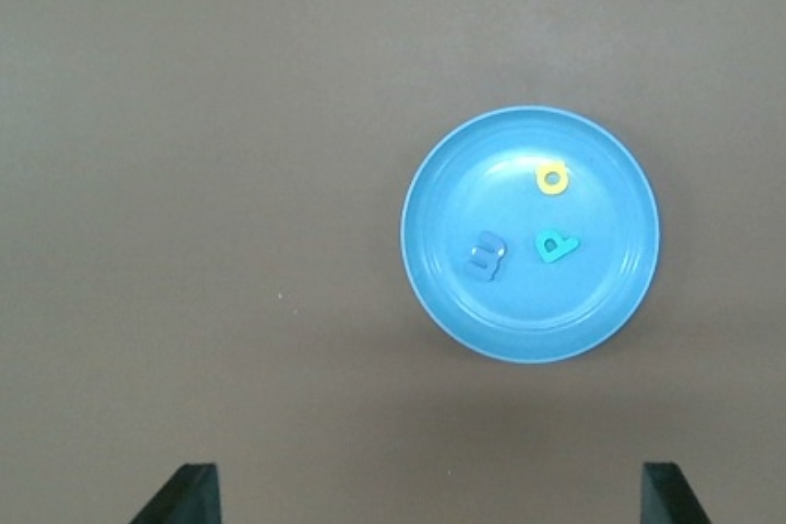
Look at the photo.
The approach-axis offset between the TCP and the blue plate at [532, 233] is 40.1 cm.
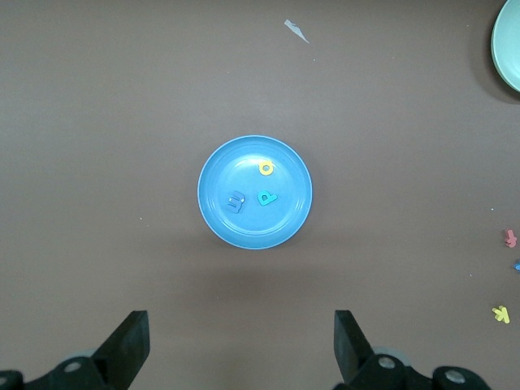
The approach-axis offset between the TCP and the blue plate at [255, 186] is 40.0 cm.
